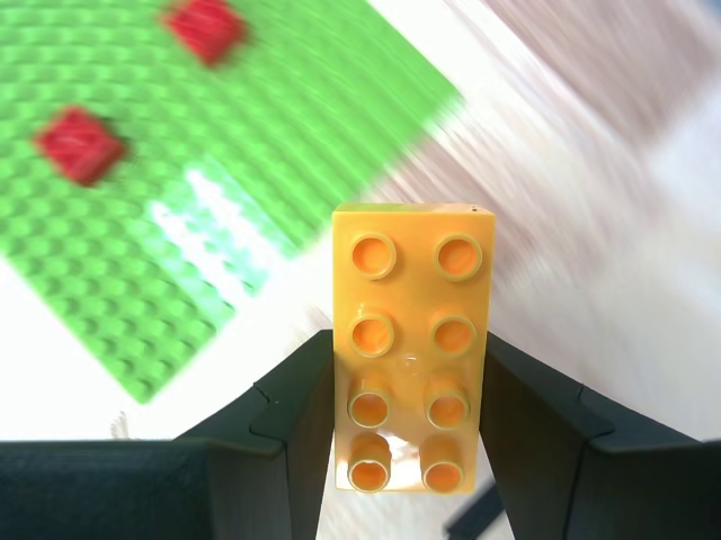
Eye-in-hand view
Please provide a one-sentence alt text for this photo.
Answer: A robotic gripper holds a yellow-orange studded toy brick near a green baseplate bearing two red bricks.
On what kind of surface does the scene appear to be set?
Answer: A pale, wood-grained surface
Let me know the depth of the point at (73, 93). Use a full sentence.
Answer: The depth at the point at (73, 93) is 261 mm.
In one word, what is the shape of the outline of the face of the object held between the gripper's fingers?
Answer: Rectangular
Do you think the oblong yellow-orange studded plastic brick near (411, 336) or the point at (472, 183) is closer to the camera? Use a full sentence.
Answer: Between the oblong yellow-orange studded plastic brick near (411, 336) and the point at (472, 183), the one more in the foreground is the oblong yellow-orange studded plastic brick near (411, 336).
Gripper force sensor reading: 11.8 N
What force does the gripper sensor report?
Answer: 11.8 N
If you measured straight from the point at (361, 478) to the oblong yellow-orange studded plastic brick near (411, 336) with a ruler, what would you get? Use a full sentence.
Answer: The distance of the point at (361, 478) from the oblong yellow-orange studded plastic brick near (411, 336) is about 35 mm.
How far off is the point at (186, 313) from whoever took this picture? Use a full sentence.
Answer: The camera is separated from the point at (186, 313) by 258 mm.
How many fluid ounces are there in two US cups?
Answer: 16 fluid ounces
